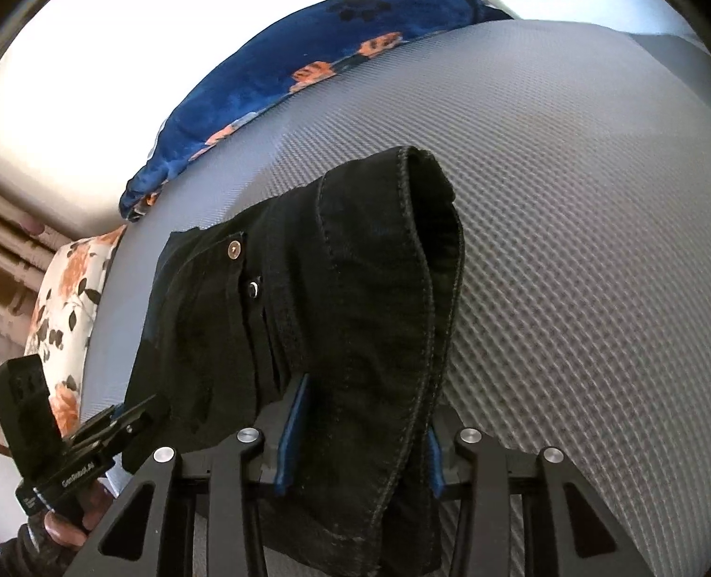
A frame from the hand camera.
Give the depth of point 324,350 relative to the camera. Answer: Somewhere near 10.5 centimetres.
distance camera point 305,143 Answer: 26.2 centimetres or so.
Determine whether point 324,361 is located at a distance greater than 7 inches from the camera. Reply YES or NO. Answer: NO.
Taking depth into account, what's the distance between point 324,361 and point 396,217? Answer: Best guess: 5.7 centimetres.
